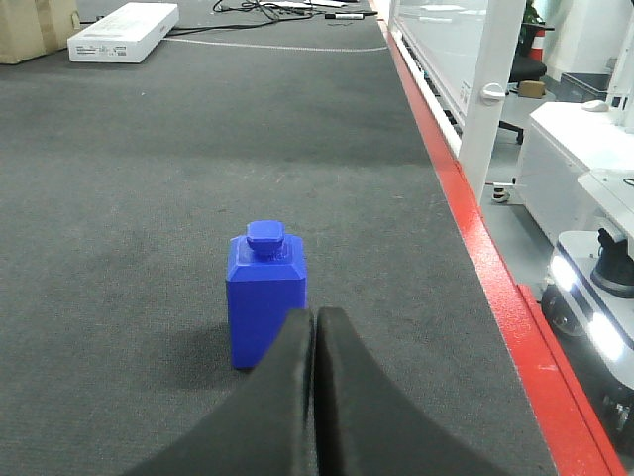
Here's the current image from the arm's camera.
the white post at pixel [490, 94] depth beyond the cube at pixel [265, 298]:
28.3 centimetres
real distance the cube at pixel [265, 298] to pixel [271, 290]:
0.7 centimetres
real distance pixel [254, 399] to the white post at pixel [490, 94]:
55.5 centimetres
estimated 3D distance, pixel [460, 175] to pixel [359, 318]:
30.2 centimetres
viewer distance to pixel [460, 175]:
58.7 centimetres
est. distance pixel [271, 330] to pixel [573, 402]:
18.7 centimetres
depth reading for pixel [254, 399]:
8.1 centimetres
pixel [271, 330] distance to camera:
29.2 centimetres
